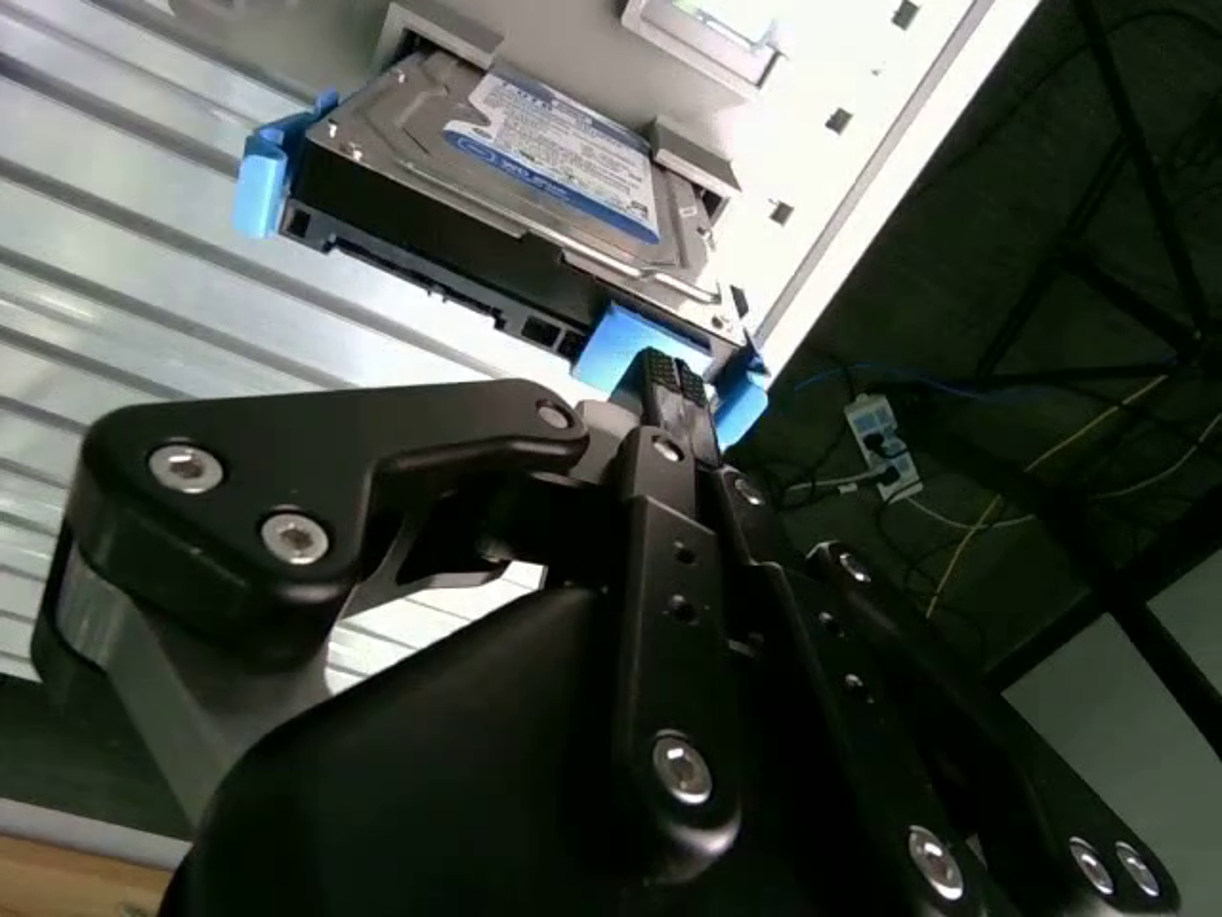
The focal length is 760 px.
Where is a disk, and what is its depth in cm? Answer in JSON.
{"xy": [552, 144], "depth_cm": 21.1}
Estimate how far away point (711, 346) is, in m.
0.17
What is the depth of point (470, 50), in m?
0.23
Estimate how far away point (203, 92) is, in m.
0.28
